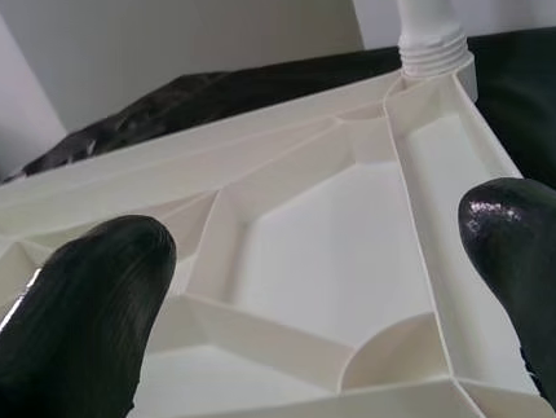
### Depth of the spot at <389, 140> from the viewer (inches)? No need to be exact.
13

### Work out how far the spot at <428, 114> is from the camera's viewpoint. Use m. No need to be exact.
0.37

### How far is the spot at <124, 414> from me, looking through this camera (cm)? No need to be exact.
8

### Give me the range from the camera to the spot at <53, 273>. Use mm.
73

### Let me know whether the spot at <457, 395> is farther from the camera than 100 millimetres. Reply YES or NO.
YES

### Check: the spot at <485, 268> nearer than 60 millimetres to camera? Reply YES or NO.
NO

